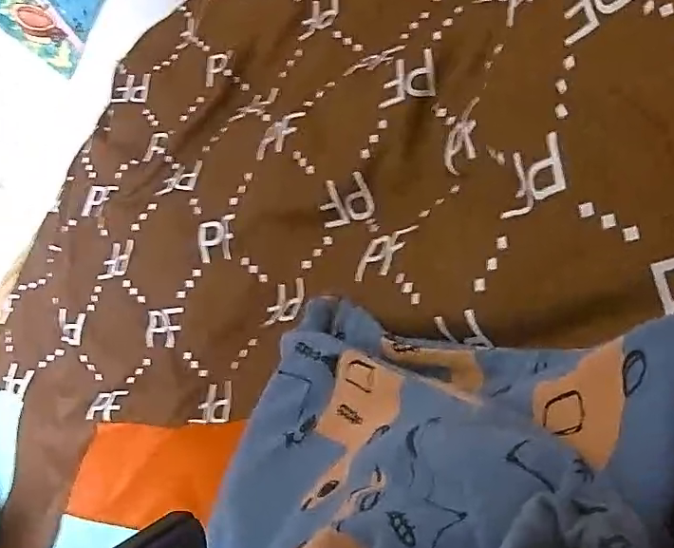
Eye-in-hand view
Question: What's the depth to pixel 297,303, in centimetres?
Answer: 39.2

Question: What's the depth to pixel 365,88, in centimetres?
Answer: 37.6

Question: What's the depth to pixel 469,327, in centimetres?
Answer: 24.6

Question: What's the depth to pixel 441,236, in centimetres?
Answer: 27.9

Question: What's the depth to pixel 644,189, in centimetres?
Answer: 19.2

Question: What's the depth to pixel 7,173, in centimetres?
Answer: 129.9

